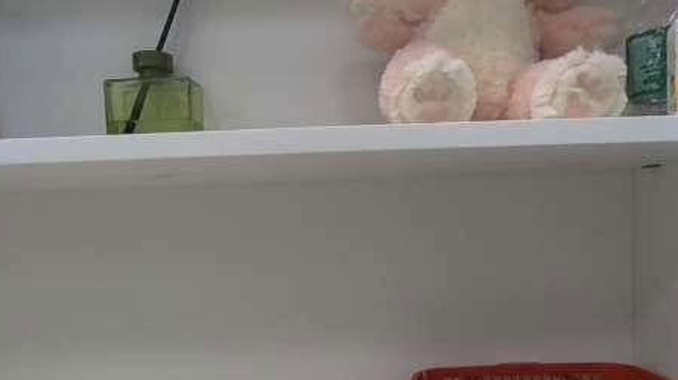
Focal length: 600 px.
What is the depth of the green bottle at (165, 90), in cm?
60.0
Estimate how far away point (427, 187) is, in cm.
65.3
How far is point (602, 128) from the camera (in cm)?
41.2
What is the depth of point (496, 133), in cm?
41.2
